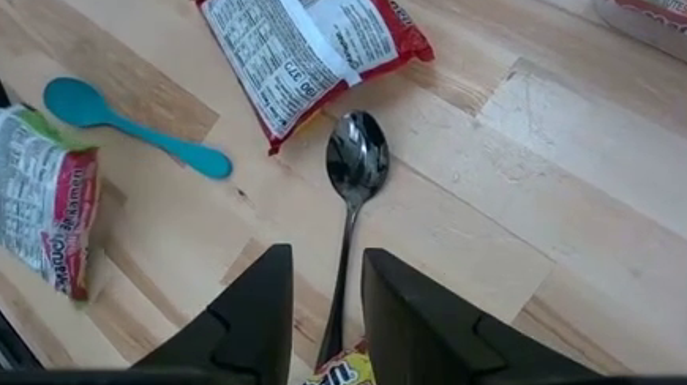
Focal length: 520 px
From the fingertips, the distance to the red ramen packet seen at (315, 33) comes to 220 mm.
The distance separating the black spoon seen at (356, 149) from the fingertips is 201 mm.
